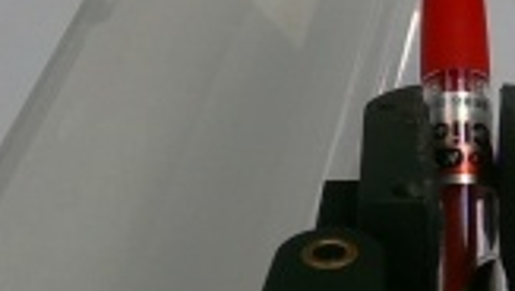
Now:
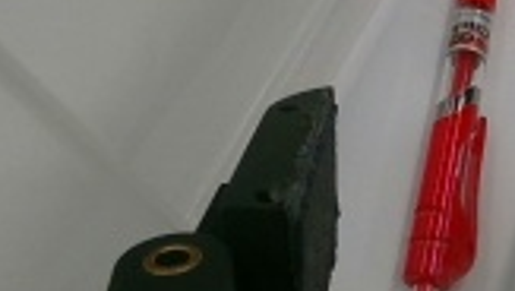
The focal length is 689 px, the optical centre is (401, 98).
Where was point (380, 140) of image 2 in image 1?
out of view
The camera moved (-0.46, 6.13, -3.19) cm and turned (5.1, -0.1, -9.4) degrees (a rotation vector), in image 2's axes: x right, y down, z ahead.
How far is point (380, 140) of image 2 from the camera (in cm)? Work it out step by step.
Match in image 1: out of view, so can't triangulate
Depth: about 19.0 cm
